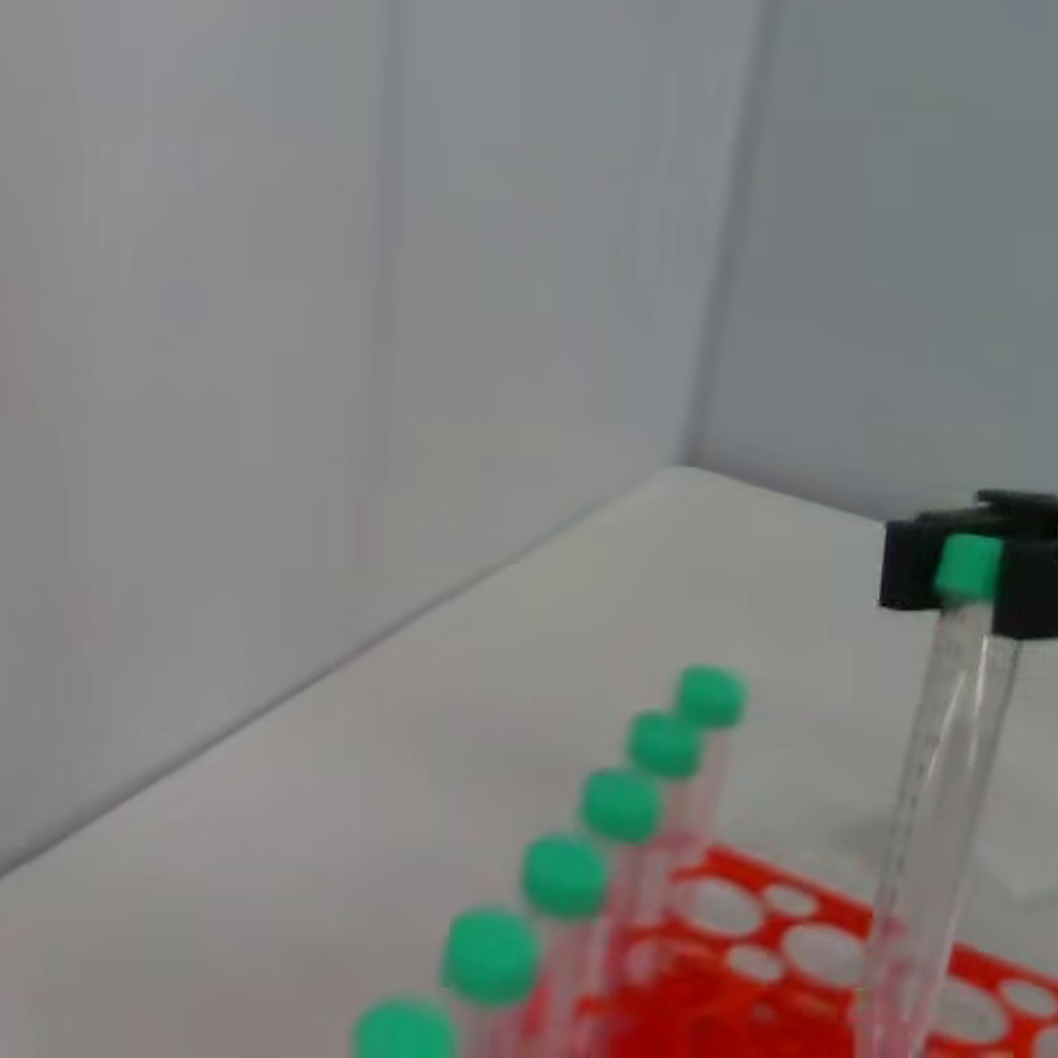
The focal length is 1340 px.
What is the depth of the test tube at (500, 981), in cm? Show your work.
True size ≈ 2.0 cm
Endpoints: (441, 981), (536, 981)
Size in pixels = 536 - 441 = 95 px
Distance = focal length × true size / size in pixels = 1340 × 2.0 / 95 = 28.2 cm
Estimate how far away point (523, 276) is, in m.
0.638
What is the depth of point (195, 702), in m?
0.533
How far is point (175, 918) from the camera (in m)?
0.455
